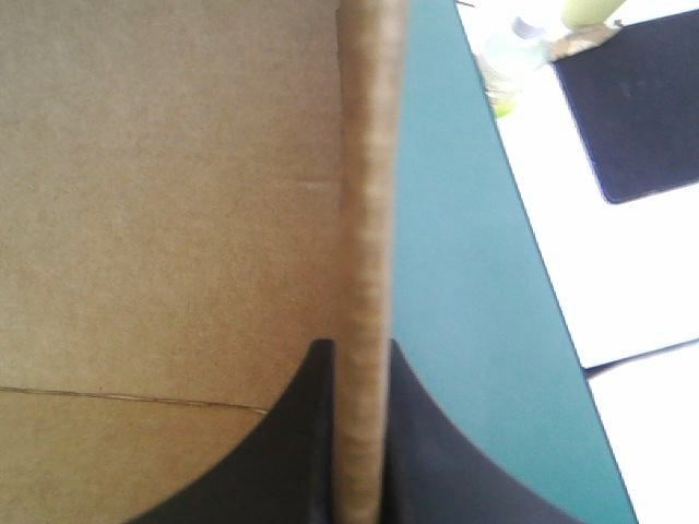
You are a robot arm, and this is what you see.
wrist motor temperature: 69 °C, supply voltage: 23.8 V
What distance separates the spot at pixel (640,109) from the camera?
49.4 centimeters
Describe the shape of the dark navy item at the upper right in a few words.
rectangular with a rounded corner
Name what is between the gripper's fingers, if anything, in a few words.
the edge of a piece of brown cardboard
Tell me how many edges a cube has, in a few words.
12 edges
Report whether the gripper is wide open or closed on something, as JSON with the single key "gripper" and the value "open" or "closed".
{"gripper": "closed"}
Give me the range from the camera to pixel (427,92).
39.5 centimeters
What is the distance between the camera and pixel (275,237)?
20.4 centimeters
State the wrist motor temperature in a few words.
69 °C
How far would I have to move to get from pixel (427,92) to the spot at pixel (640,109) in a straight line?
23.0 centimeters
